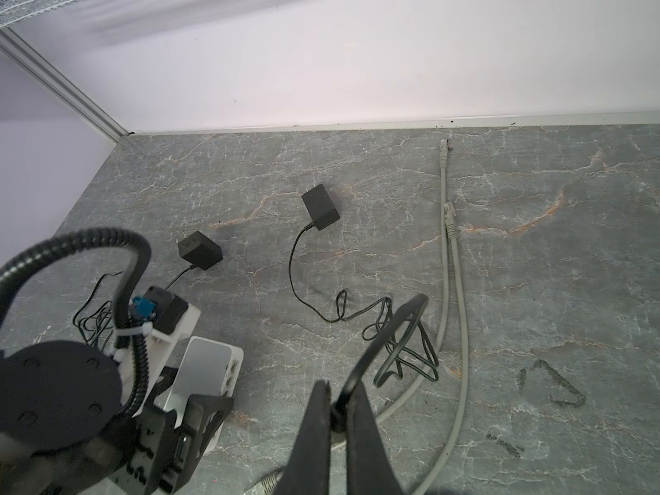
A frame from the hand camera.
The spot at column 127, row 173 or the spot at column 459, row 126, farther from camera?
The spot at column 127, row 173
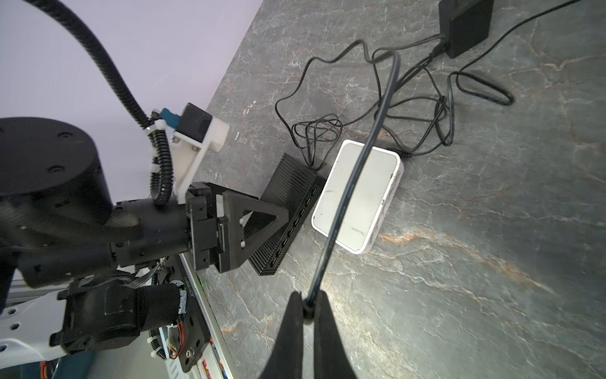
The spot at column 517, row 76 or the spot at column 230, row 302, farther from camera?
The spot at column 230, row 302
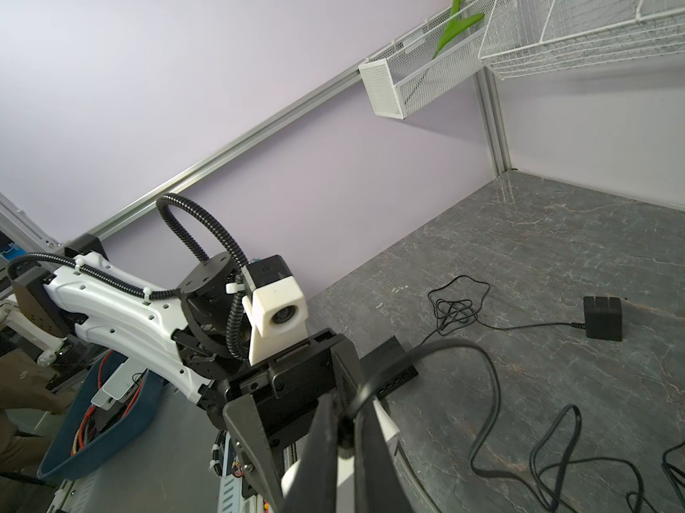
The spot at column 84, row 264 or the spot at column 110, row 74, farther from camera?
The spot at column 110, row 74
